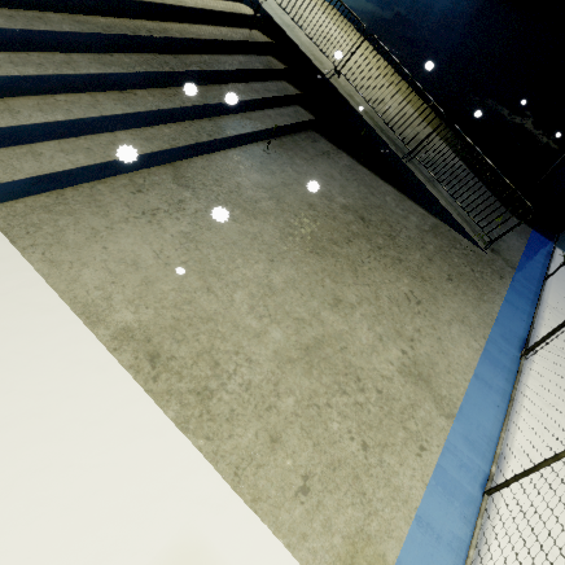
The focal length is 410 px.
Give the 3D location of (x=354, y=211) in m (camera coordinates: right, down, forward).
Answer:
(1.11, -1.11, 6.38)

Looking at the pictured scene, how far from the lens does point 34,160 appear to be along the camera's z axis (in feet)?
13.5

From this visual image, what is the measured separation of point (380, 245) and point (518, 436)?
2830mm

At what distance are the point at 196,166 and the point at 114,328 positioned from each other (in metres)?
2.88

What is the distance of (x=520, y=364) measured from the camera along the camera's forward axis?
522 cm

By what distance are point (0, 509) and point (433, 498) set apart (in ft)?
10.2

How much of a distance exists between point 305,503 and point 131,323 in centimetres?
198

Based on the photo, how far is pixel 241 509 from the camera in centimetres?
283

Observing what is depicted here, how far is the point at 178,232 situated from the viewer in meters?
4.56

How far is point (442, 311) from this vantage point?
17.9 ft

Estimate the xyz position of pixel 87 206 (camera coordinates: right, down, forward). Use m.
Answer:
(-2.05, -0.81, 4.30)

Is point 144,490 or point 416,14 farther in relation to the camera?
point 416,14

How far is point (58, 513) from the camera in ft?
8.00

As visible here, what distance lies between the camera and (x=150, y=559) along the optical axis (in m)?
2.47

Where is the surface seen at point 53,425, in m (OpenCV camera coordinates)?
(-1.46, 0.91, 2.72)

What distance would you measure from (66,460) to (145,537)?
661 millimetres

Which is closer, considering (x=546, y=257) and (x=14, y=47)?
(x=14, y=47)

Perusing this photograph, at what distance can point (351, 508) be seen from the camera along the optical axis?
325 centimetres

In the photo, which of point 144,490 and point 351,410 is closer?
point 144,490

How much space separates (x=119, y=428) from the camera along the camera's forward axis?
2862 millimetres

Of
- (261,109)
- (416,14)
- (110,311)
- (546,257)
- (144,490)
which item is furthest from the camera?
(416,14)

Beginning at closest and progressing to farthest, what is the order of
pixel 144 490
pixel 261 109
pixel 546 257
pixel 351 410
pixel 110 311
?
pixel 144 490
pixel 110 311
pixel 351 410
pixel 261 109
pixel 546 257

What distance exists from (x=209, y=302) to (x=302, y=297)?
1091 mm
